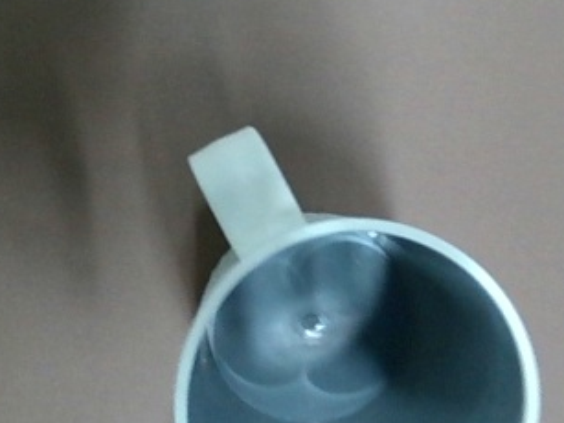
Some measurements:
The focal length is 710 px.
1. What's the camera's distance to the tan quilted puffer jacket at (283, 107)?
not in view
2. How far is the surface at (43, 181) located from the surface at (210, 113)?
6.0 cm
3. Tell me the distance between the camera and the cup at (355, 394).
23.5 cm
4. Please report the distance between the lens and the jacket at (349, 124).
no jacket in view
